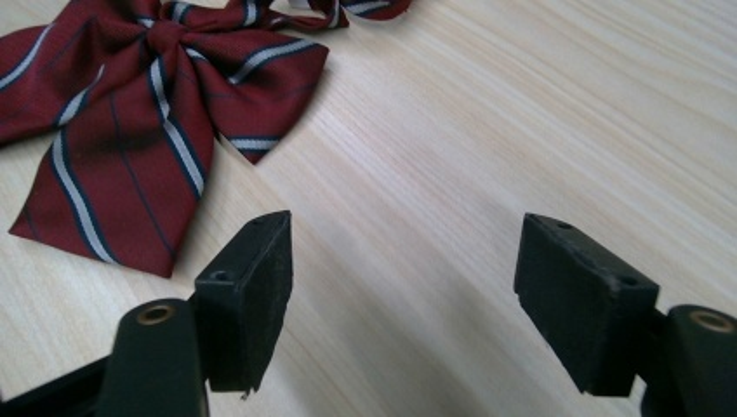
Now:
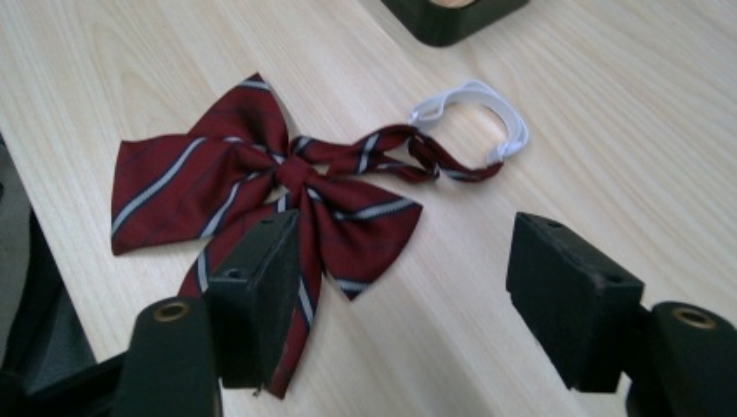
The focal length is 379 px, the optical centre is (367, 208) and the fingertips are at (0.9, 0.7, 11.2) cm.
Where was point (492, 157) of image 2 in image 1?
out of view
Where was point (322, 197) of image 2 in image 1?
[204, 54]
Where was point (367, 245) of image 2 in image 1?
[267, 99]
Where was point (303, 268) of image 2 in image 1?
[188, 136]
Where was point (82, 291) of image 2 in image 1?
out of view
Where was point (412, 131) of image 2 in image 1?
out of view
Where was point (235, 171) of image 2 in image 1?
[102, 50]
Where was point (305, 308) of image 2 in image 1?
[192, 177]
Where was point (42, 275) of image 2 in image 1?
out of view
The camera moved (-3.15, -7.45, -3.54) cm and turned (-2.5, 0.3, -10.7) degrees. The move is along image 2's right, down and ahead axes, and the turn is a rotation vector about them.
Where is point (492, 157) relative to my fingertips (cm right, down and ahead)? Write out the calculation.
Match in image 1: out of view, so can't triangulate
Depth ≈ 20.8 cm
Right of the camera = (x − centre x) × depth / focal length = (492 − 367) × 20.8 / 379 = 6.9 cm
Down from the camera = (y − centre y) × depth / focal length = (157 − 208) × 20.8 / 379 = -2.8 cm
From the fingertips = (right, down, depth) − fingertips = (6.9, -2.8, 20.8) − (0.9, 0.7, 11.2) = (6.0, -3.5, 9.6) cm
If I closed now, would that point be between the fingertips? no
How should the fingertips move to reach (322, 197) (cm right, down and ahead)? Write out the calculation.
Match in image 1: (204, 54)
Lens distortion: small
With the camera's turn undone = (204, 54) rotated by (2.5, -0.3, 10.7) degrees = (232, 5)
Disparity in y = 5 − 197 = -192 px
Pixels from centre = 5 − 208 = -203 px
Depth = (focal length × move down − pixels from centre × move ahead) / disparity = (379 × (-7.45) − (-203) × (-3.54)) / (-192) = (-2823.55 − 718.62) / (-192) = -3542.17 / (-192) = 18.4 cm
Right of the camera = (x − centre x) × depth / focal length = (322 − 367) × 18.4 / 379 = -2.2 cm
Down from the camera = (y − centre y) × depth / focal length = (197 − 208) × 18.4 / 379 = -0.5 cm
From the fingertips = (right, down, depth) − fingertips = (-2.2, -0.5, 18.4) − (0.9, 0.7, 11.2) = (-3.1, -1.2, 7.2) cm
If I closed now, would that point be between the fingertips? no
